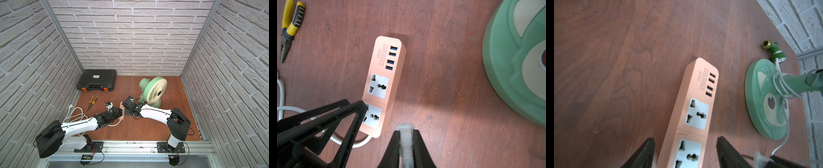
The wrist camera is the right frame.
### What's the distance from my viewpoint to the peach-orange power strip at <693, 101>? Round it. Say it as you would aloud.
Thirteen centimetres.

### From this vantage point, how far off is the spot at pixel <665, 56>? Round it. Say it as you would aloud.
Fifteen centimetres.

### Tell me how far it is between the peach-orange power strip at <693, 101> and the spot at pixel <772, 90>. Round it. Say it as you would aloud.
Twenty-four centimetres.

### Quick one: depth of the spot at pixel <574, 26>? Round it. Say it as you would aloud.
Ten centimetres.

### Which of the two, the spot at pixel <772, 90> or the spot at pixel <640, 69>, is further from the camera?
The spot at pixel <772, 90>.

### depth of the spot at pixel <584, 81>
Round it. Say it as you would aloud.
Ten centimetres.

